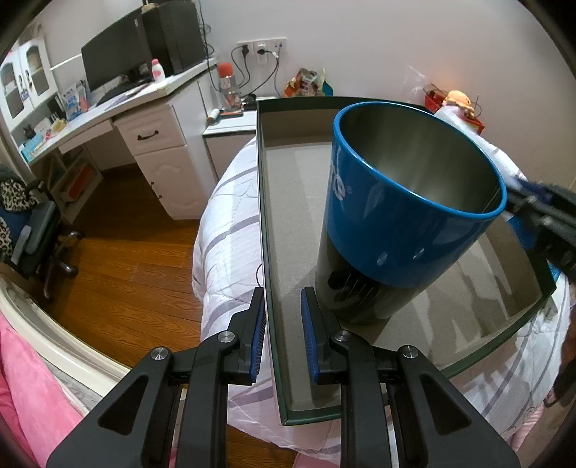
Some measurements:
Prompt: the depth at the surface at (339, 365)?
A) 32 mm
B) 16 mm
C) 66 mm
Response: C) 66 mm

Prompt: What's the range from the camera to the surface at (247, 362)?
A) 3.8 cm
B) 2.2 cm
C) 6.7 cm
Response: C) 6.7 cm

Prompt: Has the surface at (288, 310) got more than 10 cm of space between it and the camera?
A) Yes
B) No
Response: A) Yes

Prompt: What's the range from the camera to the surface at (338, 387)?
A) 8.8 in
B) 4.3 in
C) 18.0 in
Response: B) 4.3 in

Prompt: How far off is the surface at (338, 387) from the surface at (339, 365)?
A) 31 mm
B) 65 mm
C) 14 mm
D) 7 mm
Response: B) 65 mm

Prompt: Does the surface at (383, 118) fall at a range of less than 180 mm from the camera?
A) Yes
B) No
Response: A) Yes

